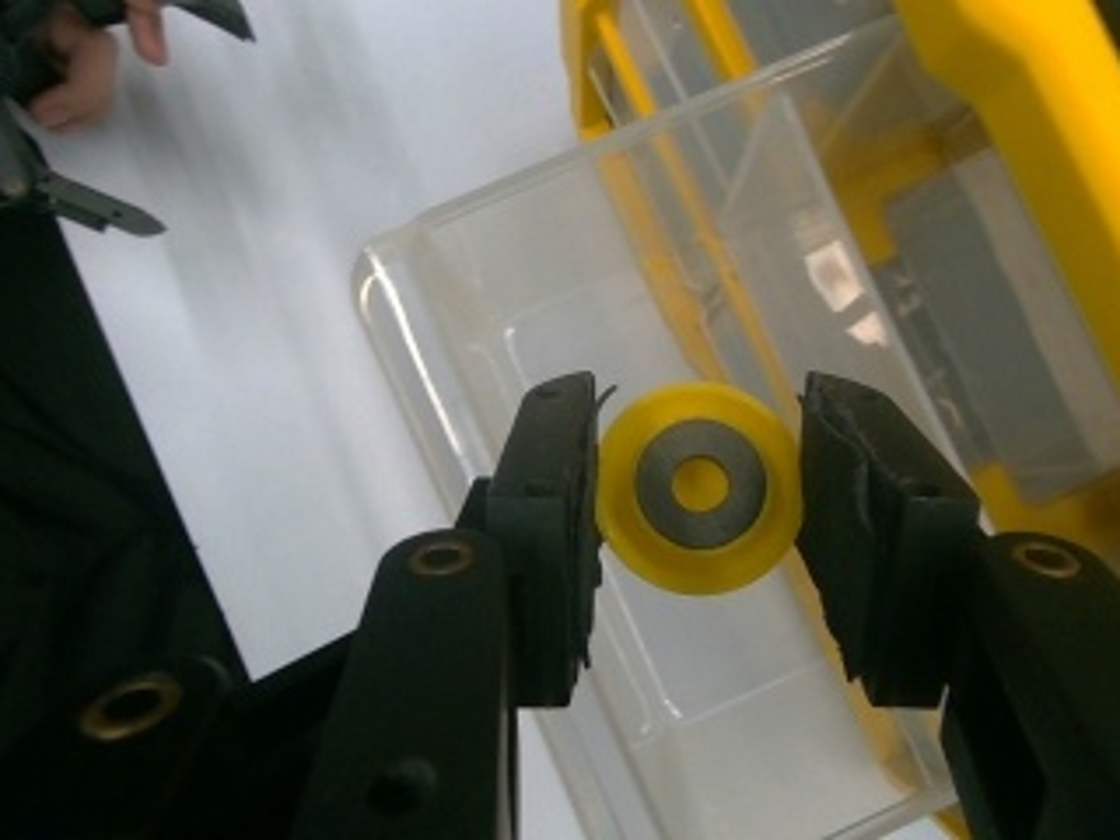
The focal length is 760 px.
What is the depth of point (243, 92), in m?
0.409
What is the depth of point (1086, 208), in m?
0.107
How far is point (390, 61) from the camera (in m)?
0.417
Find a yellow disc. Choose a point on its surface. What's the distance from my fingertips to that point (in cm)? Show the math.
Where the fingertips would meet: pixel (699, 464), depth: about 11.2 cm
Yellow disc: pixel (698, 467), depth: about 9.2 cm
Ahead = object depth - fingertip depth = 9.2 - 11.2 = -2.0 cm
Right of the fingertips: about -0.2 cm
Down from the fingertips: about -0.1 cm
Distance = sqrt(ahead^2 + right^2 + down^2) = sqrt((-2.0)^2 + (-0.2)^2 + (-0.1)^2) = 2.0 cm
